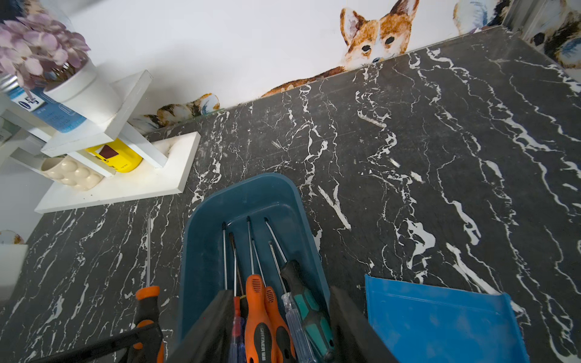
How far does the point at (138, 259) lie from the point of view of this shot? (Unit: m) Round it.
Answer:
0.38 m
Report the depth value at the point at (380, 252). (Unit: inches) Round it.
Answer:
10 in
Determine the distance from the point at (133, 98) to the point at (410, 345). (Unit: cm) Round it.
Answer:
50 cm
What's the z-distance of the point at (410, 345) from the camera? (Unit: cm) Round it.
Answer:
21 cm
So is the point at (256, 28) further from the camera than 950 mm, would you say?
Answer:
nope
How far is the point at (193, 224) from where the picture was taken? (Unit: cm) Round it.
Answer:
30 cm
